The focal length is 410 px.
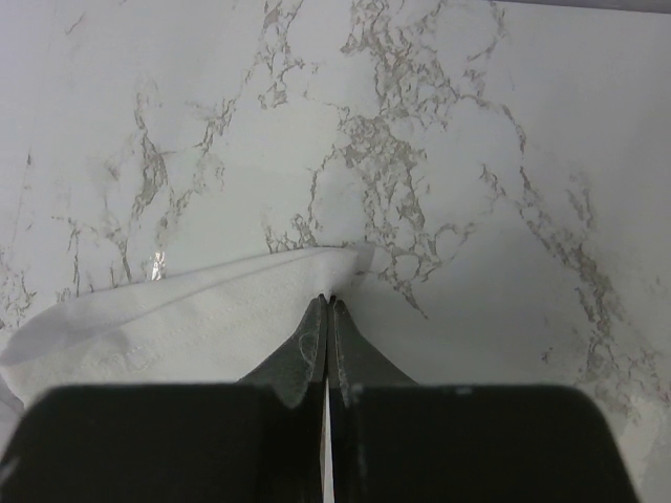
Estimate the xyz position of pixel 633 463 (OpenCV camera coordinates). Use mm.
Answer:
(94, 67, 128)

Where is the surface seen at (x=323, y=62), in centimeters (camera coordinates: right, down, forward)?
(-0.4, -7.2, 15.5)

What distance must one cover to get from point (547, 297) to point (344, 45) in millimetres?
115

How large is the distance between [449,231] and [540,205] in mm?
30

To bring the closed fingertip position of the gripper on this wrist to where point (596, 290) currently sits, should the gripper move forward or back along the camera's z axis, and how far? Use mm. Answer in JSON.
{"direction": "back", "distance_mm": 18}

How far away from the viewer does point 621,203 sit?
12.9 cm

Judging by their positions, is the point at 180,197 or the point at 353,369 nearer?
the point at 353,369

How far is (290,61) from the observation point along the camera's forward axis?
159mm

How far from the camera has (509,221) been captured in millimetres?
138

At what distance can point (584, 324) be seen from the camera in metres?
0.13

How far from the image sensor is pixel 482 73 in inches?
5.50

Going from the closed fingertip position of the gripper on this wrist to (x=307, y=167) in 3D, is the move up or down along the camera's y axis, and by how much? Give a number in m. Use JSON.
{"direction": "up", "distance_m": 0.053}

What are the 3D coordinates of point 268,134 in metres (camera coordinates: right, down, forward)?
(-0.025, -0.046, 0.161)

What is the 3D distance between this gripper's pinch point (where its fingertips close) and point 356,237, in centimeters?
2.8

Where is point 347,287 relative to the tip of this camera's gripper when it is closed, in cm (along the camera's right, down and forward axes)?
(0.7, -0.8, 0.4)

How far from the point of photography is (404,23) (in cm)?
14.7

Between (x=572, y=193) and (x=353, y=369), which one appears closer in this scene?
(x=353, y=369)

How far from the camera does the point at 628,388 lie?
0.13m

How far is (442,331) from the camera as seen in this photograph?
14.4cm

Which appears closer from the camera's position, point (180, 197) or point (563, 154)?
point (563, 154)

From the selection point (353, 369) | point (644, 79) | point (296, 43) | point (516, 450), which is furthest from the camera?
point (296, 43)

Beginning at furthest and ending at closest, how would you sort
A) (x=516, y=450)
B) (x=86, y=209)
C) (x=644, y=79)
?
(x=86, y=209)
(x=644, y=79)
(x=516, y=450)

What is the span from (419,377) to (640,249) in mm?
82

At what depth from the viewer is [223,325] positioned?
0.17 meters

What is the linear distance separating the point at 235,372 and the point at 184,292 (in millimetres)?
39

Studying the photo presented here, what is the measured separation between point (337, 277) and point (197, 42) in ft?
0.38

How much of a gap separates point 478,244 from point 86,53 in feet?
0.62
